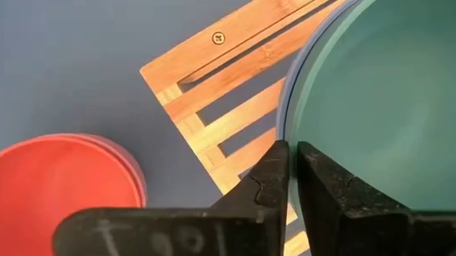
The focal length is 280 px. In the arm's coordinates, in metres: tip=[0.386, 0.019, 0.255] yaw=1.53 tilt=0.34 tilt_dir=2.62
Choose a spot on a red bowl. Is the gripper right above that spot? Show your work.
Red bowl: pixel (60, 176)
Where the gripper would land: (258, 123)
Error right in the image ≈ -0.209 m
Error up in the image ≈ -0.074 m
Image right, in the arm's axes = (cos(yaw), sin(yaw)) = (cos(1.53), sin(1.53)) = (0.041, 0.999)
Image up, in the arm's axes = (-sin(yaw), cos(yaw)) = (-0.999, 0.041)
Move = error right × image right + error up × image up = -0.209 × (0.041, 0.999) + (-0.074) × (-0.999, 0.041) = (0.065, -0.212) m
Goal = tip + move = (0.386, 0.019) + (0.065, -0.212) = (0.451, -0.193) m
Distance to move = √(0.065² + (-0.212)²) = 0.222 m
Lined up (within 0.02 m)? 0.222 ≥ 0.02, so no
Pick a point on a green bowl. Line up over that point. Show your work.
Green bowl: pixel (411, 99)
Where the gripper would land: (258, 123)
Error right in the image ≈ 0.081 m
Error up in the image ≈ 0.019 m
Image right, in the arm's axes = (cos(yaw), sin(yaw)) = (cos(1.53), sin(1.53)) = (0.041, 0.999)
Image up, in the arm's axes = (-sin(yaw), cos(yaw)) = (-0.999, 0.041)
Move = error right × image right + error up × image up = 0.081 × (0.041, 0.999) + 0.019 × (-0.999, 0.041) = (-0.016, 0.082) m
Goal = tip + move = (0.386, 0.019) + (-0.016, 0.082) = (0.370, 0.101) m
Distance to move = √((-0.016)² + 0.082²) = 0.084 m
Already lined up (within 0.02 m)? 0.084 ≥ 0.02, so no
